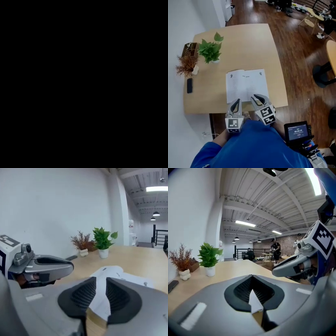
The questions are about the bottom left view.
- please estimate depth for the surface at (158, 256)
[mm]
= 302
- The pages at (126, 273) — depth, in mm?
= 291
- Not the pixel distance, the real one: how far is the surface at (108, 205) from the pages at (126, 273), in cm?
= 150.6
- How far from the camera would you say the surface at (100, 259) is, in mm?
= 587
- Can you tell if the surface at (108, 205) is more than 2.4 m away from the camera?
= no
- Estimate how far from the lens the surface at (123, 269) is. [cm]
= 35.1
